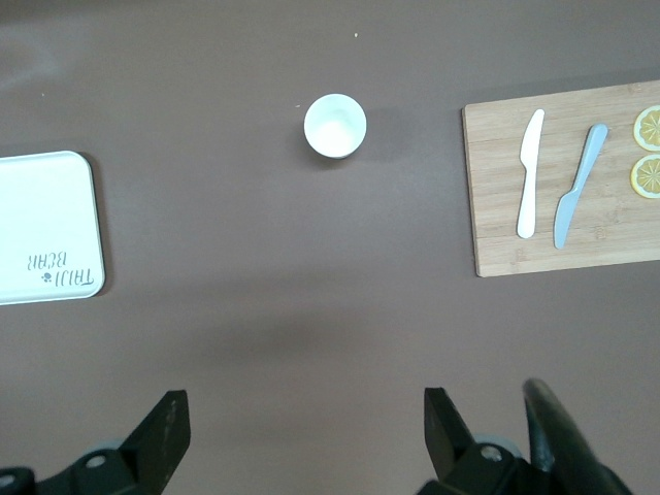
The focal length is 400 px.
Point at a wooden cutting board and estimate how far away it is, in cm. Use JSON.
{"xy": [557, 197], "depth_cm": 54.2}
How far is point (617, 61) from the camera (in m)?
0.534
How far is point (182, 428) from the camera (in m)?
0.143
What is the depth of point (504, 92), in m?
0.546
